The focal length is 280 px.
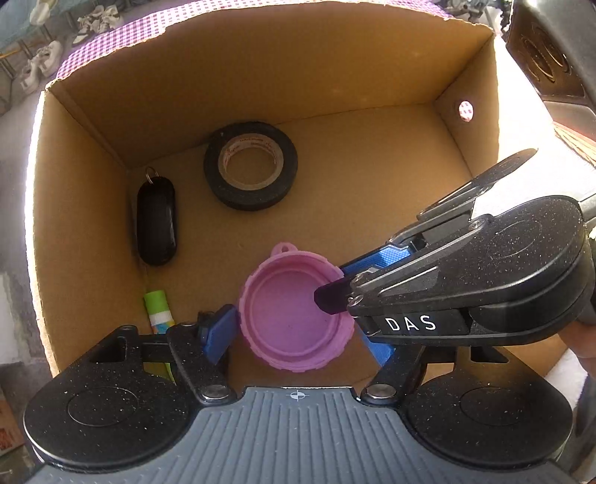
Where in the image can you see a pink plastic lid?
(290, 320)

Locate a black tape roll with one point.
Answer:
[283, 186]

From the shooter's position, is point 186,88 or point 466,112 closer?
point 186,88

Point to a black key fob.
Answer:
[156,220]

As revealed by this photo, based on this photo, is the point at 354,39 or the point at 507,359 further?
the point at 354,39

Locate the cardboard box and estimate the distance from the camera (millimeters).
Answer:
[261, 74], 156 millimeters

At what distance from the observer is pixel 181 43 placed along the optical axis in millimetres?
109

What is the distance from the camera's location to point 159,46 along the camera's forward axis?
0.341 feet

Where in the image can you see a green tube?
(158, 309)

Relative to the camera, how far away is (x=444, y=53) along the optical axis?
0.174 meters

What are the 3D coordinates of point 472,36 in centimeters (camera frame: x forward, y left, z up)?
(15.2, -14.6, 17.6)

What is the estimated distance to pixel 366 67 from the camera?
17.9cm

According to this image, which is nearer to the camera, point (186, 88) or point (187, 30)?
point (187, 30)

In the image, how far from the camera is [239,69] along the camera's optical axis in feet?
0.476

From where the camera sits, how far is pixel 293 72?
16.5cm

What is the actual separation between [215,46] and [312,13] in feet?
0.191

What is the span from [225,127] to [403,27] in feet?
0.502

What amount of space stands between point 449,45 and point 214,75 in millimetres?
189

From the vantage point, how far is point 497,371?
0.059m

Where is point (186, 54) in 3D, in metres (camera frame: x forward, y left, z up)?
(0.117, 0.062, 0.104)

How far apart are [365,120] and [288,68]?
9.5 centimetres

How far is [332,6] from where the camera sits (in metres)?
0.116
